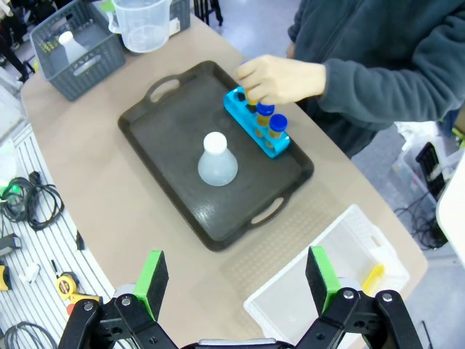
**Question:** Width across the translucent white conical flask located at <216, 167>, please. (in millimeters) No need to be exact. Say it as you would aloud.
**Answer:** seventy-one millimetres

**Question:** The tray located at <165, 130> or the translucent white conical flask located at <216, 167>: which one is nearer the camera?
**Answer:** the translucent white conical flask

